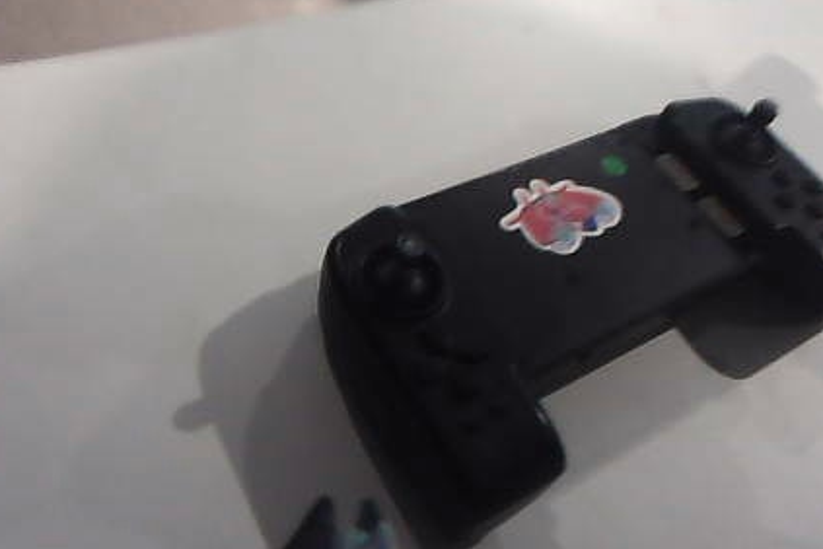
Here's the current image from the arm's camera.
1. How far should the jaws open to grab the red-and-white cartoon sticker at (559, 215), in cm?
The red-and-white cartoon sticker at (559, 215): about 3.5 centimeters.
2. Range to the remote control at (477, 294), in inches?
About 11.7 inches from the camera.
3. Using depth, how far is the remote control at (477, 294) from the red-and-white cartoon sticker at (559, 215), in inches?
Looks like 2.2 inches.
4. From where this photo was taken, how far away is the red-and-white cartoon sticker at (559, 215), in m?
The camera is 0.334 meters from the red-and-white cartoon sticker at (559, 215).
